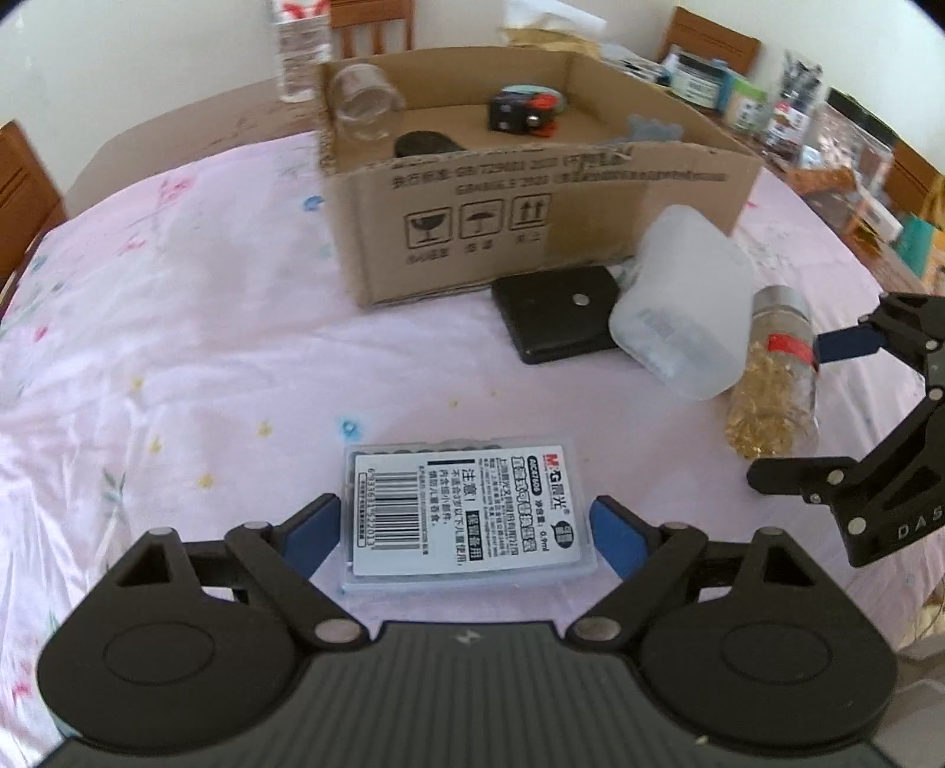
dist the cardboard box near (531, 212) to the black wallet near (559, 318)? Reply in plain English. That's roughly 2.0 in.
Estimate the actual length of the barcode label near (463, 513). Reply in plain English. It's 3.0 in long.
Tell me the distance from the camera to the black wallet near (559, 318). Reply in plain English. Approximately 7.9 in.
